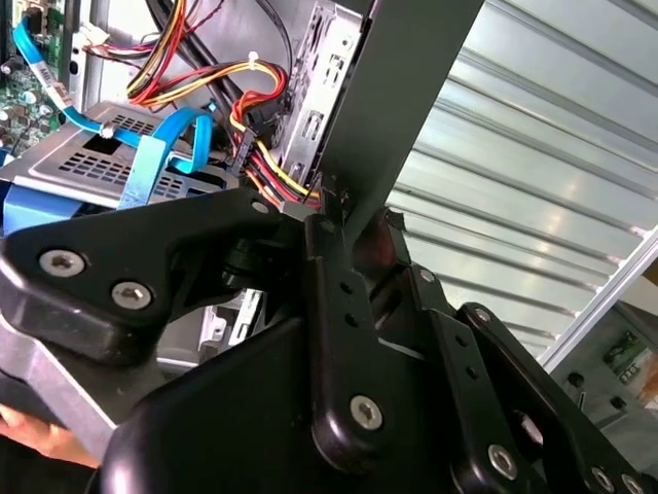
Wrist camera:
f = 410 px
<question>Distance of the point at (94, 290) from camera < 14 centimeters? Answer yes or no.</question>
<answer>Yes</answer>
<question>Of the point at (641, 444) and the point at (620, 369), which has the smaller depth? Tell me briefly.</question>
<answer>That's the point at (620, 369).</answer>
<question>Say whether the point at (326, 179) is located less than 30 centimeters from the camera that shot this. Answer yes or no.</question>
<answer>Yes</answer>
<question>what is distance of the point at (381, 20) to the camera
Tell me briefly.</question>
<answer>Close to 14.4 centimeters.</answer>
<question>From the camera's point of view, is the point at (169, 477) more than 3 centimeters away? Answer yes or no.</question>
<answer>Yes</answer>
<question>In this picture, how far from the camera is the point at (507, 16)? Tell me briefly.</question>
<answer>Depth: 30.9 centimeters.</answer>
